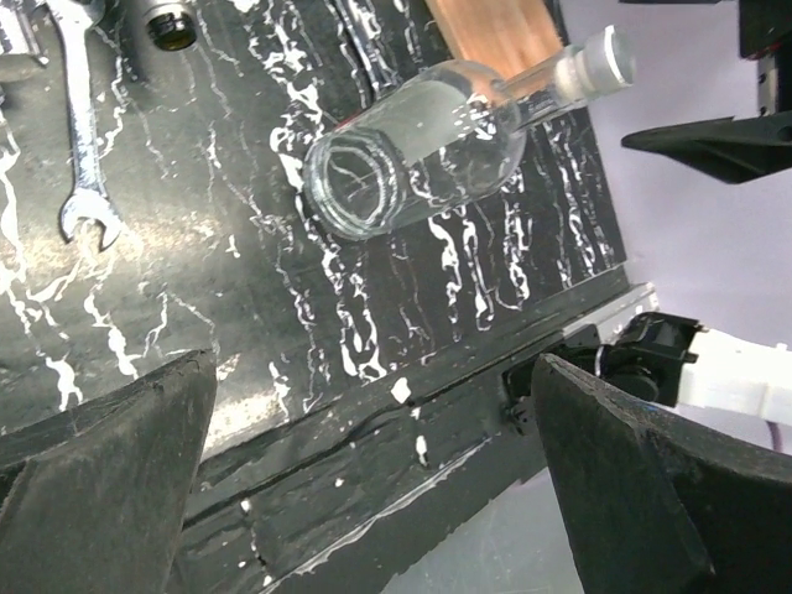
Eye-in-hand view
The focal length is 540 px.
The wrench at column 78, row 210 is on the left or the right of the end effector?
left
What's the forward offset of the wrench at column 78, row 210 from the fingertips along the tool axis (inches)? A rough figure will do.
6 in
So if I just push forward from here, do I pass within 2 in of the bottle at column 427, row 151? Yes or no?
no
